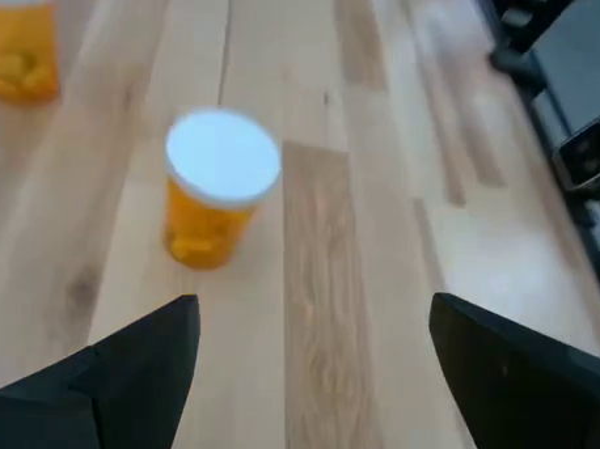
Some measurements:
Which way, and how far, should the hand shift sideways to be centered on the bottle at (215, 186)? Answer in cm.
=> Left by 3.4 cm
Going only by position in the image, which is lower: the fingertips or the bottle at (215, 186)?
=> The fingertips
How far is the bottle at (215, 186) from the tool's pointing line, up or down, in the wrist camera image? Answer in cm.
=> Up by 2.0 cm
